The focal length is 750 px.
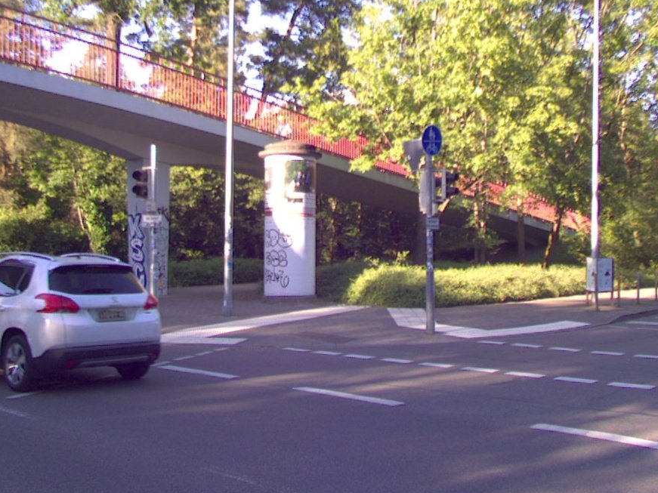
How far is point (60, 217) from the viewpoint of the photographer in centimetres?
3655

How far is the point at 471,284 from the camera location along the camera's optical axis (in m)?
20.2

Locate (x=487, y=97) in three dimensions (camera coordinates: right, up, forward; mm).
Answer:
(4668, 4299, 22440)

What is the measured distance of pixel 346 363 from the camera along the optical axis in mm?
11394

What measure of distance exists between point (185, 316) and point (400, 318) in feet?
33.0

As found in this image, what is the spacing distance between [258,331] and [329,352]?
2.60 metres

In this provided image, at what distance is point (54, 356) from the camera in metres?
7.69

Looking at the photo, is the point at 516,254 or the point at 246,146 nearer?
the point at 246,146

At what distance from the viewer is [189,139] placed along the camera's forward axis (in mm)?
21429

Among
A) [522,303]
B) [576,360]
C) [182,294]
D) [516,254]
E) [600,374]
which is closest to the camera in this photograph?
[182,294]

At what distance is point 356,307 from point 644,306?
796 centimetres

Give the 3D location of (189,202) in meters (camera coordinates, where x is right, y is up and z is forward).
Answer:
(-5.97, 1.80, 31.79)

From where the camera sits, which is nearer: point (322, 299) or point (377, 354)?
point (377, 354)

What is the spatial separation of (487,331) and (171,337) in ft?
30.6

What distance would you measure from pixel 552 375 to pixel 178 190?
21.7 meters

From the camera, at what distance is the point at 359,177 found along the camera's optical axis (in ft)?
87.0

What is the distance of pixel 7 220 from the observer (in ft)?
92.7

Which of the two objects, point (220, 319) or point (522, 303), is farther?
point (522, 303)

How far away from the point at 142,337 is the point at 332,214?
85.2 feet

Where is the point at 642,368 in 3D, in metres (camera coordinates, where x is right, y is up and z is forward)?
(4.35, -1.65, 10.68)

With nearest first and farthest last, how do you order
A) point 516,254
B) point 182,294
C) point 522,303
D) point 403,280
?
point 182,294 < point 403,280 < point 522,303 < point 516,254

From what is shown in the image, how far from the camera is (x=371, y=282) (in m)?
19.8

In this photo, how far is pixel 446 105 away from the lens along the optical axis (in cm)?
1993
